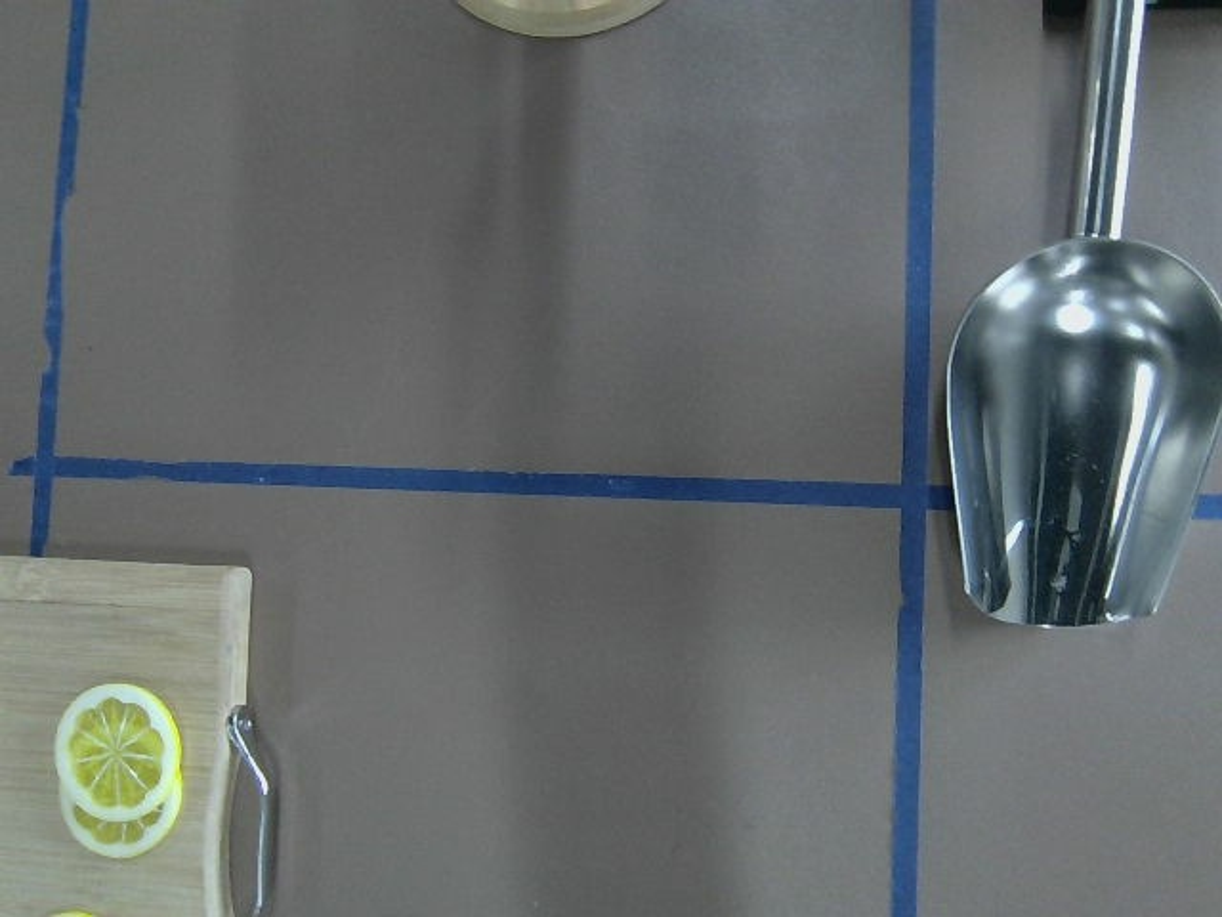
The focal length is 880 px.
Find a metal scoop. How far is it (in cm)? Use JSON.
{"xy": [1083, 383], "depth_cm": 32.9}
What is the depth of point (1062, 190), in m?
0.367
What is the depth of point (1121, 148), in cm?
31.9
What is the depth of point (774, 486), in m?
0.377
